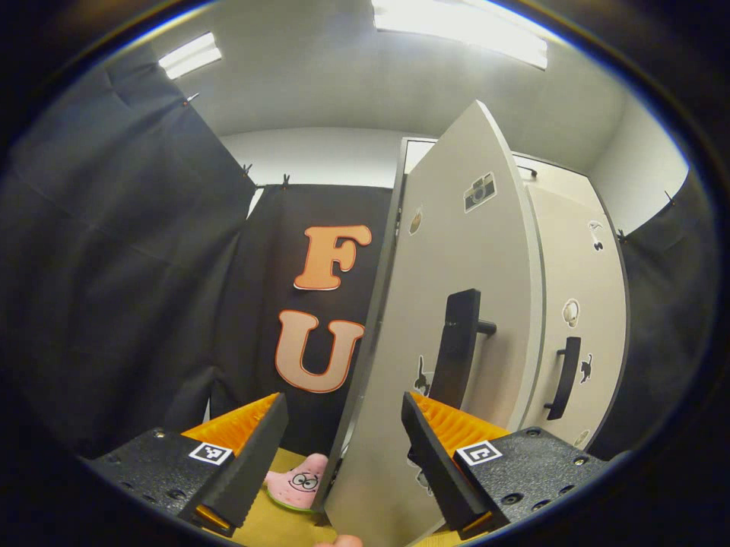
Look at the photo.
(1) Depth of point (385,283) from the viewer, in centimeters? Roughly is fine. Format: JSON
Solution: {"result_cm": 39}
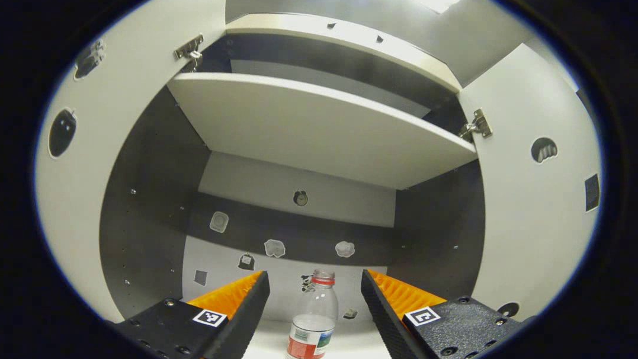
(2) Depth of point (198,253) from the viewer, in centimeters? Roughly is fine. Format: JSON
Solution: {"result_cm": 33}
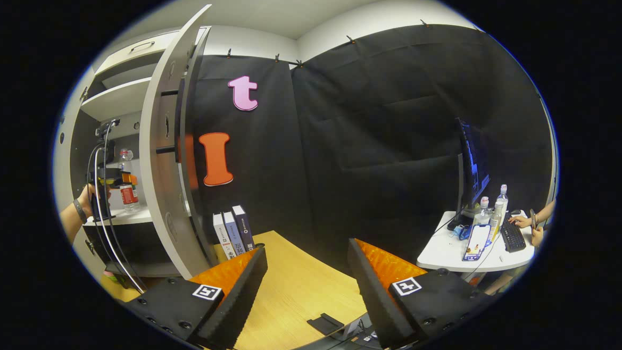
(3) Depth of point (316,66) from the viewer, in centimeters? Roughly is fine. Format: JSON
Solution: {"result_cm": 101}
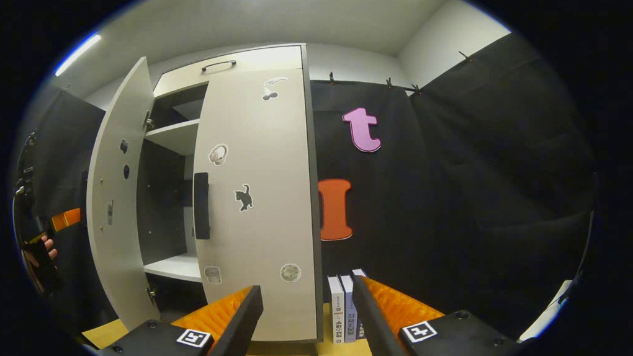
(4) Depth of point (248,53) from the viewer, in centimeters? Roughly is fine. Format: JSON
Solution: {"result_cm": 50}
